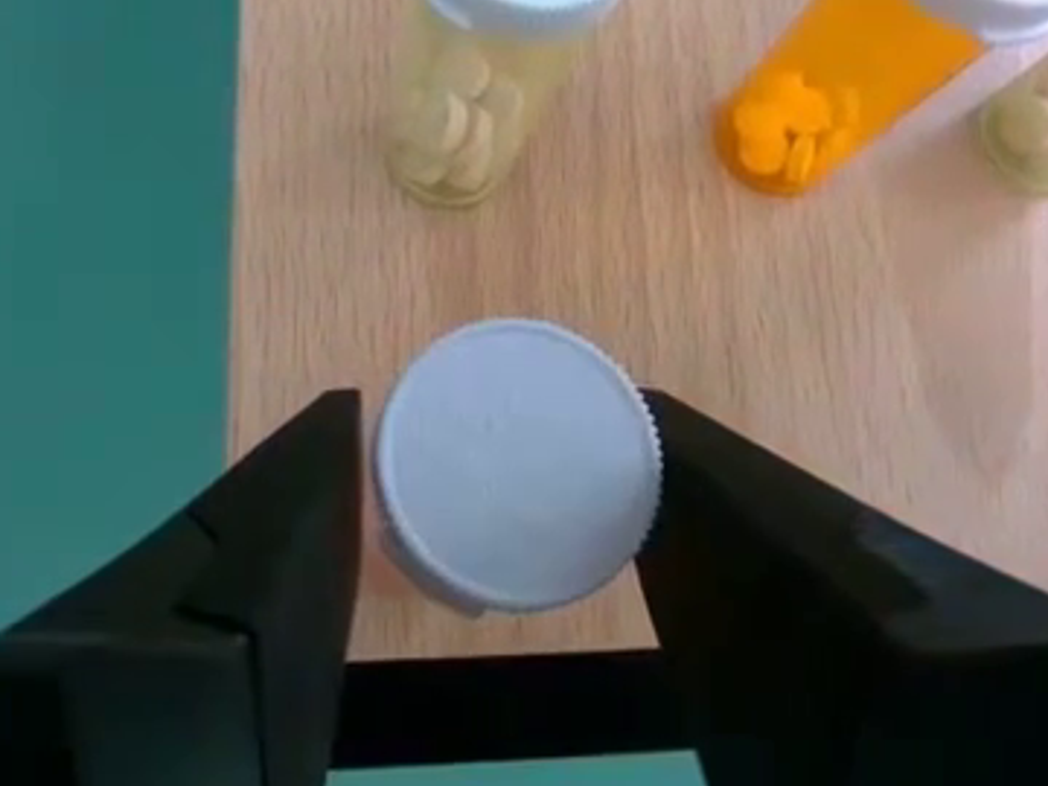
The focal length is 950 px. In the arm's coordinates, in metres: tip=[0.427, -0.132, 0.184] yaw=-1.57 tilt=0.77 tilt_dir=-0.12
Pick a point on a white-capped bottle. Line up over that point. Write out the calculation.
White-capped bottle: pixel (516, 464)
Spot straight below the gripper: (515, 442)
Gap right in the picture ≈ -0.005 m
Gap up in the picture ≈ -0.007 m
Picture right, in the arm's axes = (cos(yaw), sin(yaw)) = (cos(-1.57), sin(-1.57)) = (0.001, -1.000)
Picture up, in the arm's axes = (-sin(yaw), cos(yaw)) = (1.000, 0.001)
Move = gap right × picture right + gap up × picture up = -0.005 × (0.001, -1.000) + (-0.007) × (1.000, 0.001) = (-0.007, 0.005) m
New position = tip + move = (0.427, -0.132) + (-0.007, 0.005) = (0.420, -0.127) m
Distance to move = √((-0.007)² + 0.005²) = 0.009 m
Lined up before the move (within 0.02 m)? 0.009 < 0.02, so yes
